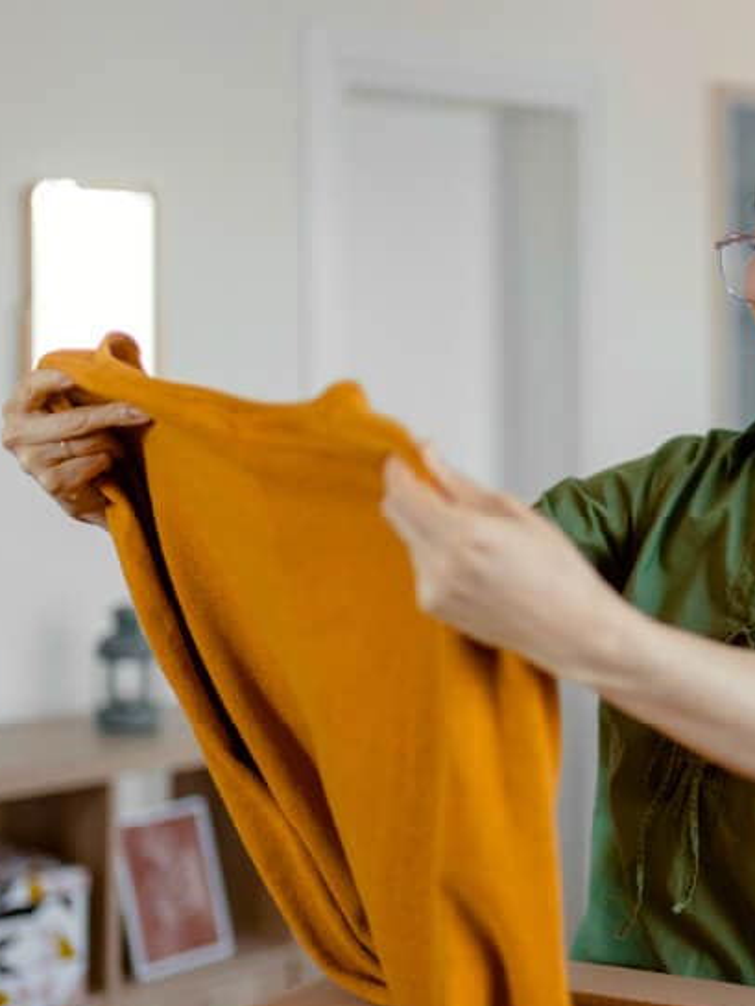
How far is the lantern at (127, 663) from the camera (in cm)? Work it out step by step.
Endpoints: (127, 603), (127, 737)
True size ≈ 25.8 cm
Apparent size = 737 - 603 = 134 px
Focal length ≈ 1940 px
Distance = focal length * true size / apparent size = 1940 * 25.8 / 134 = 373.5 cm
